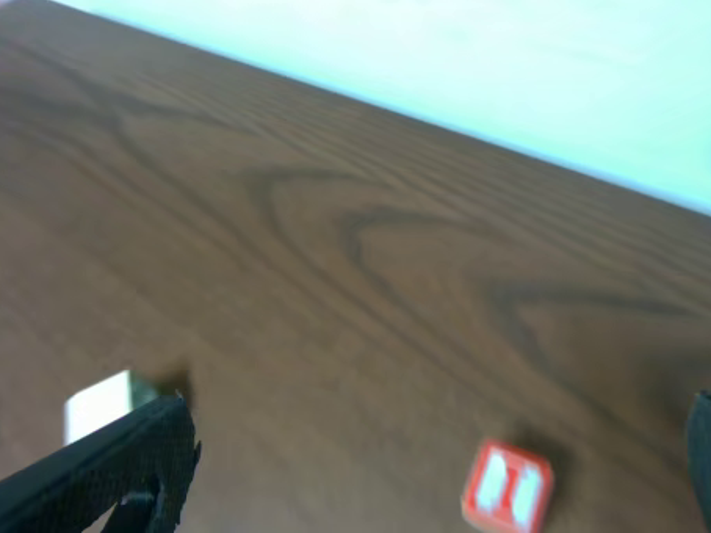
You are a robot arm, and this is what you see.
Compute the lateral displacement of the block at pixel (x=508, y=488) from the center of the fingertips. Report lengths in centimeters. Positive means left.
-3.1

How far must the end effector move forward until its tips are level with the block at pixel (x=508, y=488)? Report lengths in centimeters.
7.5

